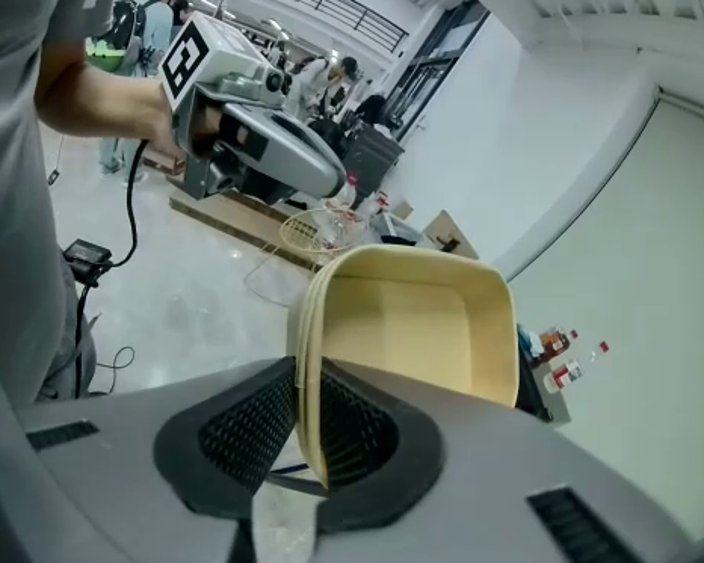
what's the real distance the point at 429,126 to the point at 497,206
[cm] 154.9
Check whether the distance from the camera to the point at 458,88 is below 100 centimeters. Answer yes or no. No.
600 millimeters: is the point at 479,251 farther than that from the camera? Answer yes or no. Yes.
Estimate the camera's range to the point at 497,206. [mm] 1285
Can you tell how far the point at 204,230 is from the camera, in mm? 1414
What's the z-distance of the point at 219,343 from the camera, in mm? 1093
